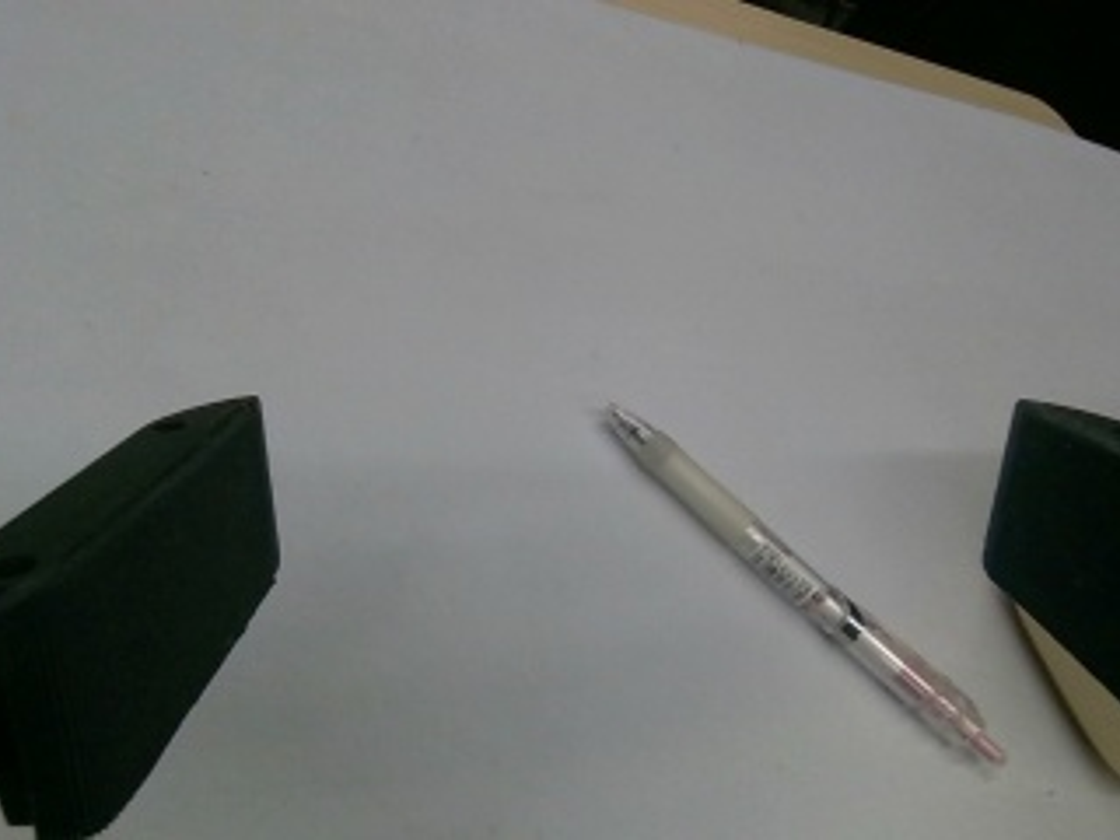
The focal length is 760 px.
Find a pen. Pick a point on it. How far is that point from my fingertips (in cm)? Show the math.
Where the fingertips would meet: at (646, 470), depth ≈ 11.4 cm
Pen: at (897, 666), depth ≈ 21.5 cm
Ahead = object depth − fingertip depth = 21.5 − 11.4 = 10.1 cm
Right of the fingertips ≈ 8.0 cm
Down from the fingertips ≈ 6.3 cm
Distance = √(ahead² + right² + down²) = √(10.1² + 8.0² + 6.3²) = 14.3 cm
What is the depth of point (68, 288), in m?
0.19
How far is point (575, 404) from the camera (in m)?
0.23
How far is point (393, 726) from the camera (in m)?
0.16
